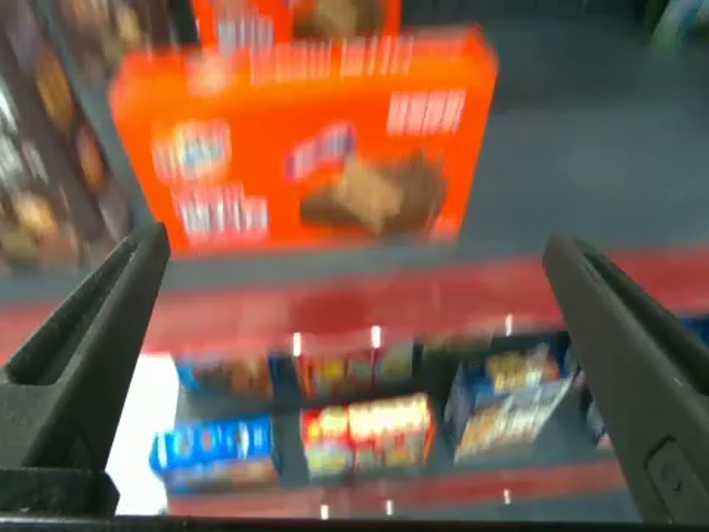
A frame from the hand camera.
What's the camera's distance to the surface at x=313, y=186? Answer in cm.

Close to 24.9 centimeters.

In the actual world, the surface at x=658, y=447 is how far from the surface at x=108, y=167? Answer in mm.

Roughly 277 millimeters.

